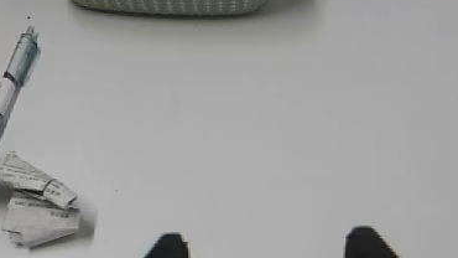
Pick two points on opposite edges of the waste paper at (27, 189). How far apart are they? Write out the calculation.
Actual span ~ 3.8 cm
Edges: (2, 223), (41, 171)
Span in pixels = sqrt((41 - 2)**2 + (223 - 171)**2) = 65 px
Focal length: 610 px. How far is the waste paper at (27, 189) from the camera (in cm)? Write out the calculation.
Depth = focal length * actual span / span in pixels = 610 * 3.8 / 65 = 35.7 cm
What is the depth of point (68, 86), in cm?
45.3
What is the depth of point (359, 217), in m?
0.386
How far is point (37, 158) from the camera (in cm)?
41.2
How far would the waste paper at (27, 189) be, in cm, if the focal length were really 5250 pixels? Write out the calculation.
Depth = focal length * actual span / span in pixels = 5250 * 3.8 / 65 = 306.9 cm
